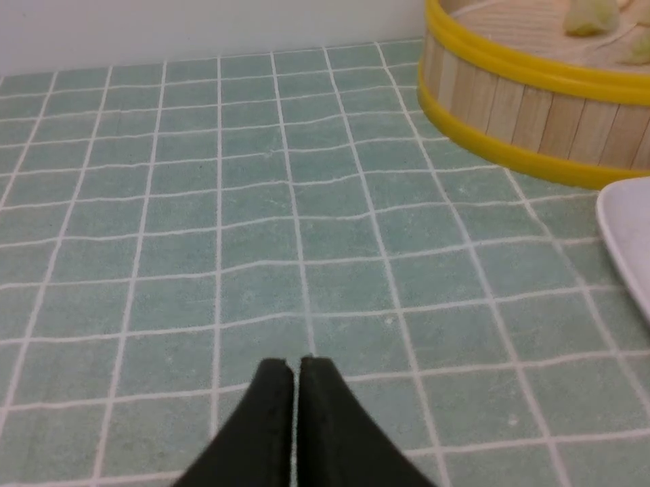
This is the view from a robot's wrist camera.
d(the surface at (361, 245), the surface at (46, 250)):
18.5cm
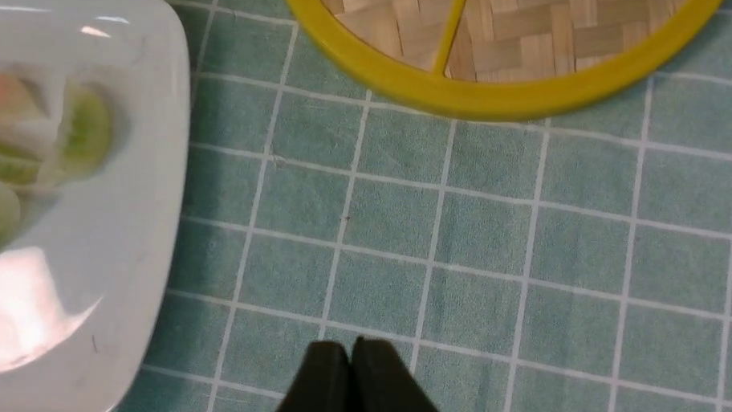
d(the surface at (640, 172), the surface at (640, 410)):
11.3cm
